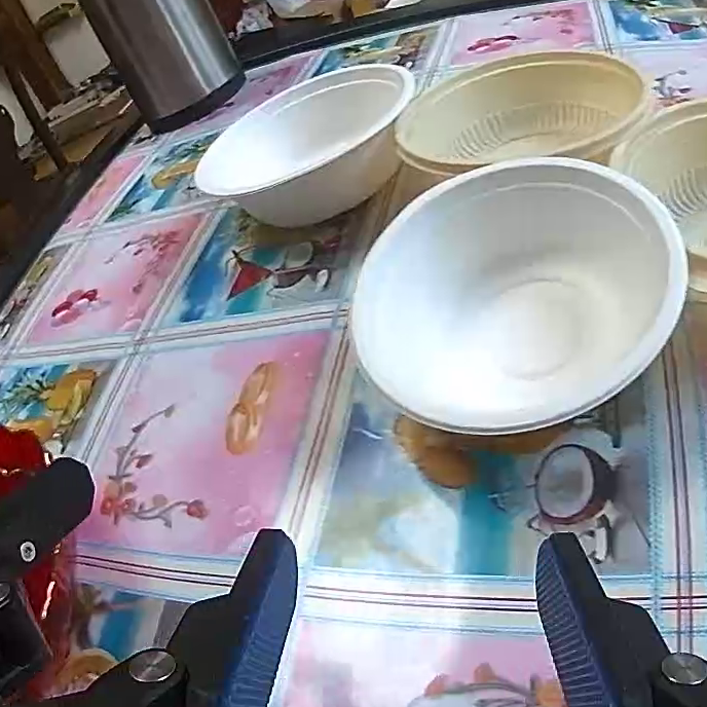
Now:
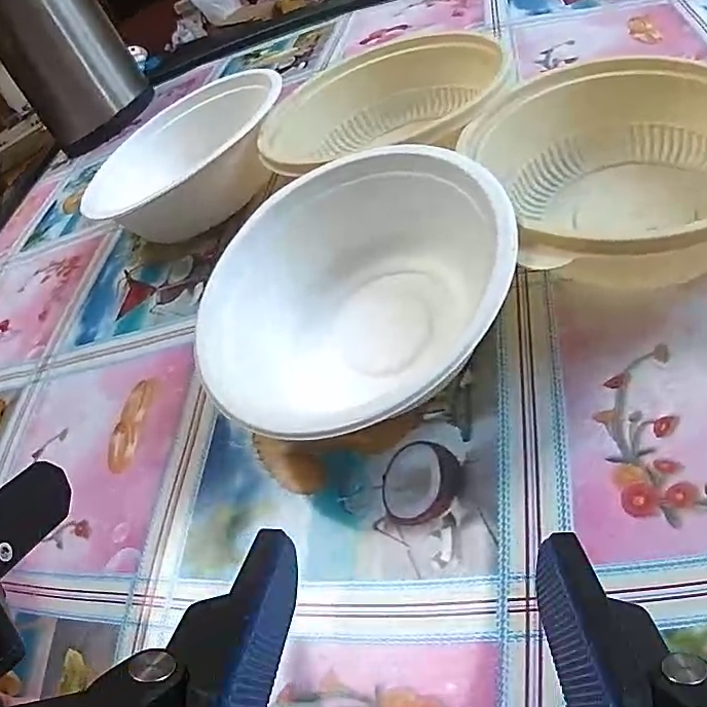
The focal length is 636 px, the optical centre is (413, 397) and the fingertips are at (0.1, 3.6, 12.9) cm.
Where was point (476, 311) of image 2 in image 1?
[649, 326]
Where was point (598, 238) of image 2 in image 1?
out of view
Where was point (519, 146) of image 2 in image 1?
[657, 171]
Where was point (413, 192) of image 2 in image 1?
[570, 204]
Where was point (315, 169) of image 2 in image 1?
[471, 170]
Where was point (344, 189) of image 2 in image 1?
[502, 193]
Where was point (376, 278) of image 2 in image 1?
[524, 283]
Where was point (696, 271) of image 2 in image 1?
out of view
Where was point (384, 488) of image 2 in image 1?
[537, 487]
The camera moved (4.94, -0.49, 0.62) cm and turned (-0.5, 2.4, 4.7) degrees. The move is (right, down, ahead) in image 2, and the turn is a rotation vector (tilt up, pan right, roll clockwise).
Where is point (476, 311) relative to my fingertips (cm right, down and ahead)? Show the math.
In image 1: (649, 326)
Lens distortion: too large to triangulate
Depth ≈ 19.7 cm
Right of the camera = (x - centre x) * depth / focal length = (476 - 413) * 19.7 / 636 = 2.0 cm
Down from the camera = (y - centre y) * depth / focal length = (311 - 397) * 19.7 / 636 = -2.7 cm
Offset = (right, down, depth) - fingertips = (2.0, -2.7, 19.7) - (0.1, 3.6, 12.9) = (1.9, -6.3, 6.8) cm
Would closing now pinch that exact spot? no
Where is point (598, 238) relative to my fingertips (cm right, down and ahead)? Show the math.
In image 1: out of view, so can't triangulate
Depth ≈ 19.7 cm
Right of the camera ≈ 6.0 cm
Down from the camera ≈ -5.2 cm
Offset = (right, down, depth) - fingertips = (6.0, -5.2, 19.7) - (0.1, 3.6, 12.9) = (5.9, -8.8, 6.8) cm
Would closing now pinch that exact spot? no
